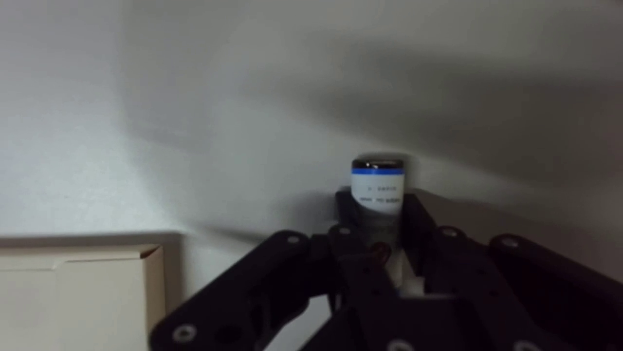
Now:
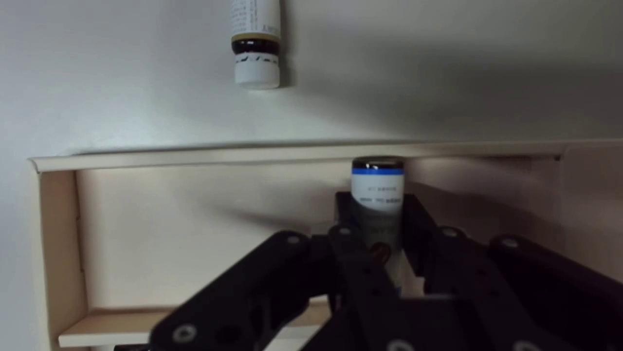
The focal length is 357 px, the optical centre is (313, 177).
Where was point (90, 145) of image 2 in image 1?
out of view
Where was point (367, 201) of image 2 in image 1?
moved
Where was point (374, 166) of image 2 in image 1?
moved
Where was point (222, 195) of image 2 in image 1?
out of view
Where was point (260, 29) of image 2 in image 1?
out of view
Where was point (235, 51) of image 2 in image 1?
out of view
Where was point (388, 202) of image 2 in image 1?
moved
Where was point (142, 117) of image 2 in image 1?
out of view
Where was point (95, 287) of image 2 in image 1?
out of view
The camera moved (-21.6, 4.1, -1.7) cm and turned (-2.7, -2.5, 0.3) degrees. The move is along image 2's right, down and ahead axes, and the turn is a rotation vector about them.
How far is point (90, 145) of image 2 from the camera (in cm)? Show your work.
In image 1: out of view, so can't triangulate
Estimated depth ≈ 18.3 cm
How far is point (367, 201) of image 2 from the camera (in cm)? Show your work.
In image 1: it moved, so can't triangulate
Estimated depth ≈ 15.6 cm
